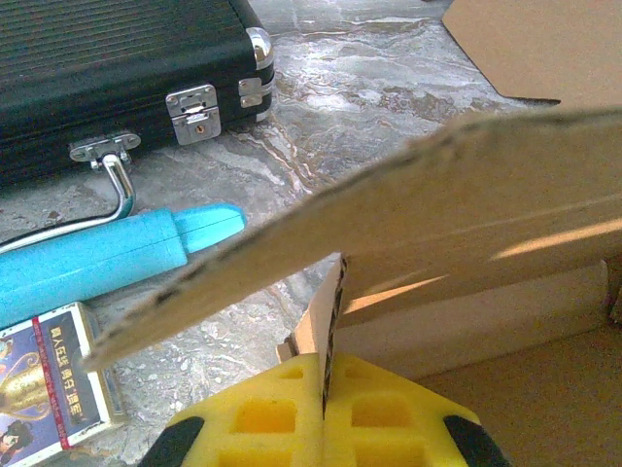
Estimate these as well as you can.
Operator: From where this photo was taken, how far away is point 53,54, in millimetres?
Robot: Estimated at 181 mm.
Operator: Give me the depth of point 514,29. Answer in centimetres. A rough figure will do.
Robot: 34 cm.
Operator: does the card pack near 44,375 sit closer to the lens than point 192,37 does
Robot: yep
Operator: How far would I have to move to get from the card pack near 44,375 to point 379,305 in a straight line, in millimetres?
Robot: About 150 mm, straight-line.
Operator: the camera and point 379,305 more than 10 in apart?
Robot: nope
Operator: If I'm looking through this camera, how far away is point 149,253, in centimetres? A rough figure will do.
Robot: 19 cm or so.
